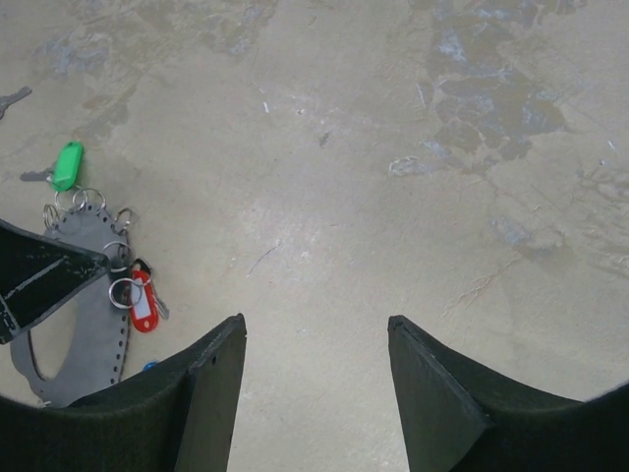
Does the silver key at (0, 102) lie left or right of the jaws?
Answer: left
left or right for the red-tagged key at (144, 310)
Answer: left
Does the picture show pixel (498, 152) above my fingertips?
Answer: yes
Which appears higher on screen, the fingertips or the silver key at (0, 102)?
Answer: the silver key at (0, 102)
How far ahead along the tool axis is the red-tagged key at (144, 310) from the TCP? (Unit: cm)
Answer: 10.5 centimeters
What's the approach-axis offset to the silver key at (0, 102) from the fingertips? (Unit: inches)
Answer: 10.8 inches
